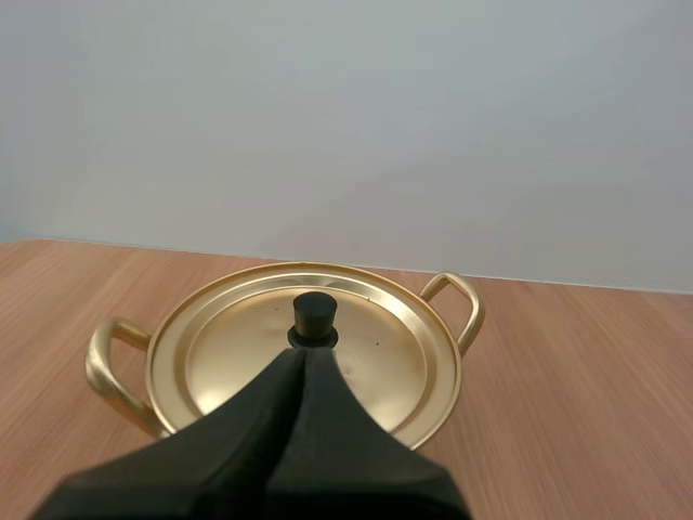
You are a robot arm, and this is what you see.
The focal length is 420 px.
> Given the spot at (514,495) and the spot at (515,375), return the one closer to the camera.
spot at (514,495)
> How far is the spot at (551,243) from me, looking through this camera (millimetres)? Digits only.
430
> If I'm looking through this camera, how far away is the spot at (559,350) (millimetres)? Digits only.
357
